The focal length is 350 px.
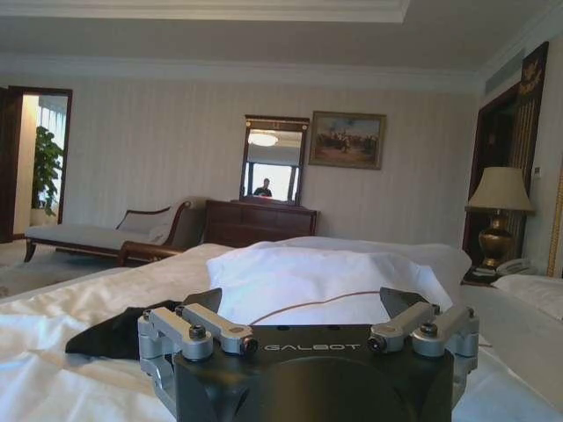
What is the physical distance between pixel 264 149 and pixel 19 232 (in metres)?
3.578

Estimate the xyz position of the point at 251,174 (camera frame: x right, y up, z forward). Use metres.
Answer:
(-0.365, 0.463, 3.952)

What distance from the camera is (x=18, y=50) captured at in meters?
4.180

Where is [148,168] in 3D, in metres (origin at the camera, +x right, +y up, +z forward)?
(-1.623, 0.564, 4.162)

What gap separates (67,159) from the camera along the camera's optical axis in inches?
169.98

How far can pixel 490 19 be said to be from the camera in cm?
265.1

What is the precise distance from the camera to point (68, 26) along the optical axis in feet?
11.258

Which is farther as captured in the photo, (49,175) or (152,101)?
(49,175)

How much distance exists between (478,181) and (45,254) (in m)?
4.850

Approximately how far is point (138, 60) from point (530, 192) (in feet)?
13.796

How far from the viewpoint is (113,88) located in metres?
4.205

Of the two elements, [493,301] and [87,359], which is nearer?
[87,359]

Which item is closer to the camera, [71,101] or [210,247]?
[210,247]

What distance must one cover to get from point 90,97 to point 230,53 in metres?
1.925

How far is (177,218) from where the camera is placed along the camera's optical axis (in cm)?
338.3

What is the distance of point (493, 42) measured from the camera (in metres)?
2.976

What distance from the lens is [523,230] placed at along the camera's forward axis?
247.0 cm

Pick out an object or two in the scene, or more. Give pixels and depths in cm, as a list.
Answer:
- pillow [325,281]: 50.1 cm
- T-shirt [114,330]: 64.4 cm
